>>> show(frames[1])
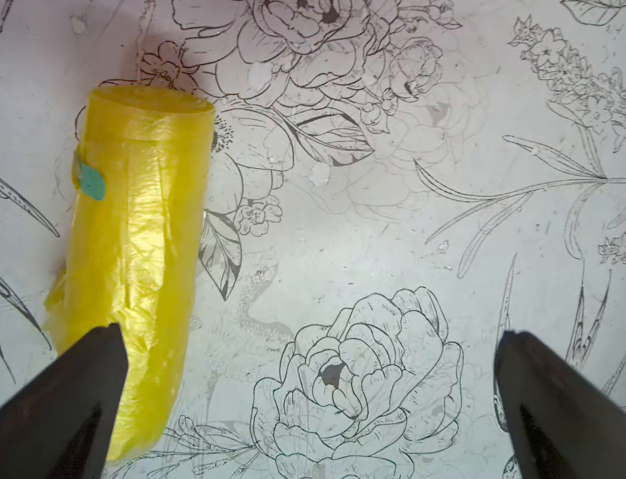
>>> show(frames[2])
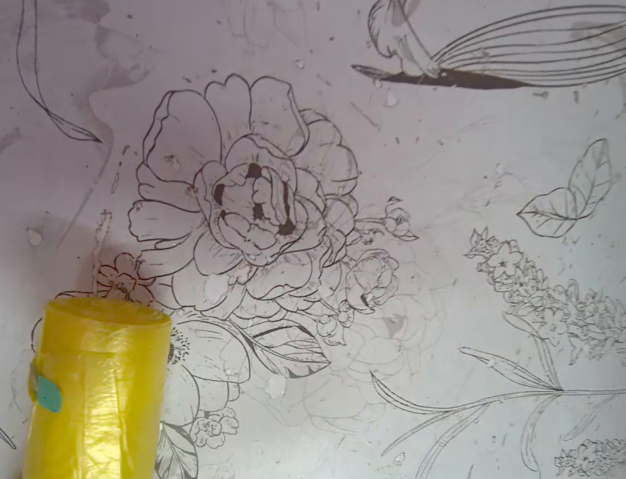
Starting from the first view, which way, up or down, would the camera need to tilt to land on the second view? up
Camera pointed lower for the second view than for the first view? no
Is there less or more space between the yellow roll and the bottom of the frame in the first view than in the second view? more
